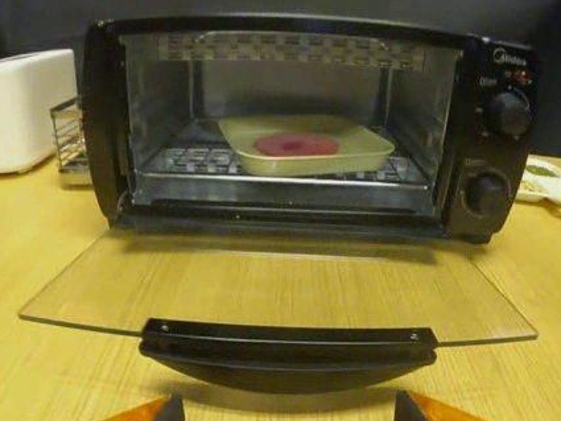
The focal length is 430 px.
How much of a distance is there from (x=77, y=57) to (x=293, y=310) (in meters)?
0.65

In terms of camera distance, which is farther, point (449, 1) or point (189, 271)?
point (449, 1)

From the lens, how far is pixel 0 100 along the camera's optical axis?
0.39m

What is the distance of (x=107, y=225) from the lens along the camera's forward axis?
0.35 metres

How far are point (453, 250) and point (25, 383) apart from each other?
0.33 meters

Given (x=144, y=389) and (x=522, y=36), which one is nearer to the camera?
(x=144, y=389)

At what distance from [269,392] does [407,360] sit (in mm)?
62

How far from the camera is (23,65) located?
0.39 metres

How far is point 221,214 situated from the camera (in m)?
0.32

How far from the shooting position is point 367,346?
0.536ft

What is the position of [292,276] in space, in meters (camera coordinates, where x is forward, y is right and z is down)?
(0.288, 0.008, 0.052)

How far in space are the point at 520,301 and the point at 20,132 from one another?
54.0cm

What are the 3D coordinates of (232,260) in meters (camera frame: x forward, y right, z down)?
(0.305, -0.035, 0.041)

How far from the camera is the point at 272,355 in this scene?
0.17 metres

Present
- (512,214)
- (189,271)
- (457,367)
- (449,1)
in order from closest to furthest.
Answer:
(457,367) < (189,271) < (512,214) < (449,1)

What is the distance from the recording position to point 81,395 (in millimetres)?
180

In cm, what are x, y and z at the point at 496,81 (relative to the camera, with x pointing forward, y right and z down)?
(25.2, 14.8, -10.3)

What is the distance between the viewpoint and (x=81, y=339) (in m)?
0.22

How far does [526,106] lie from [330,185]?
0.534 feet

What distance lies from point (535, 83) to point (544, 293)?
176 mm

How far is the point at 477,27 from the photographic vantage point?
24.39 inches

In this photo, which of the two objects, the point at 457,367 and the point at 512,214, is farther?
the point at 512,214

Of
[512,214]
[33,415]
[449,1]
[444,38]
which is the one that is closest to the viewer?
[33,415]
